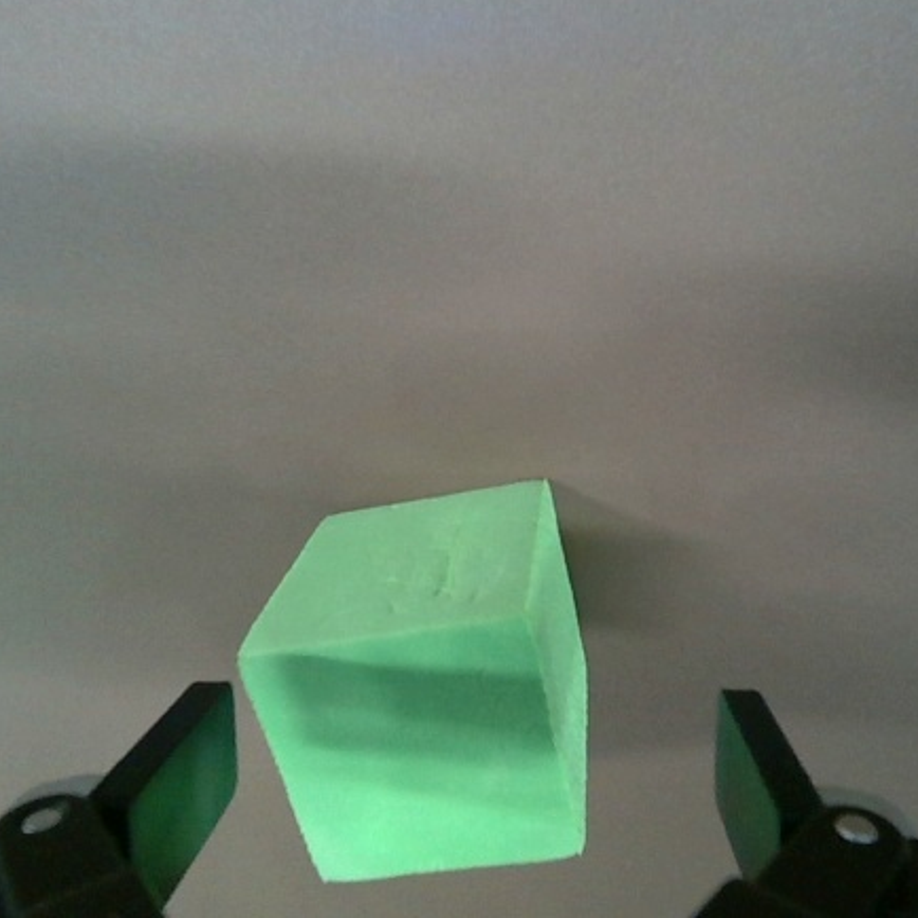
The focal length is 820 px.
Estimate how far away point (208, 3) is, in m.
0.166
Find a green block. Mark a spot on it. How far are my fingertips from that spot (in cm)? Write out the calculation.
Where the fingertips would meet: pixel (477, 729), depth ≈ 16.4 cm
Green block: pixel (417, 675), depth ≈ 15.3 cm
Forward = object depth - fingertip depth = 15.3 - 16.4 = -1.1 cm
Right of the fingertips ≈ -1.1 cm
Down from the fingertips ≈ -1.4 cm
Total distance = √(forward² + right² + down²) = √((-1.1)² + (-1.1)² + (-1.4)²) = 2.1 cm
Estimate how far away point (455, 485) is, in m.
0.206
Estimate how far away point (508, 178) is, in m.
0.175
